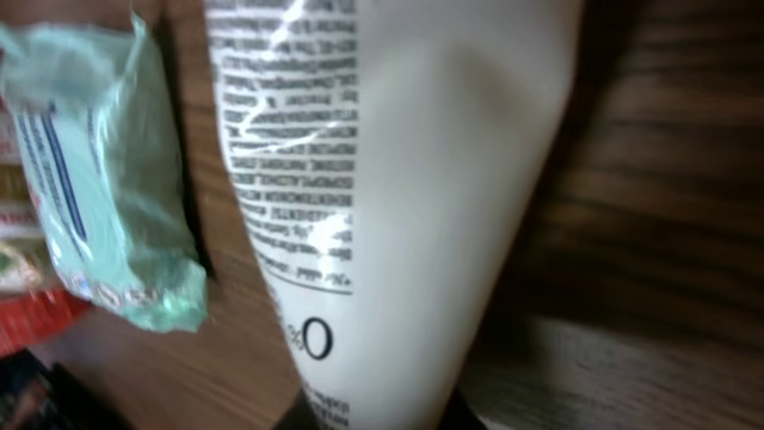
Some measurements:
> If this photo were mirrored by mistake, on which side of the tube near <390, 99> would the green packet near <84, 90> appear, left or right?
Right
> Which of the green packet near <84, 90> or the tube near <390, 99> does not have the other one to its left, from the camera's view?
The green packet
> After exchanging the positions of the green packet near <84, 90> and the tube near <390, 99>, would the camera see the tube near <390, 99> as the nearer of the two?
No
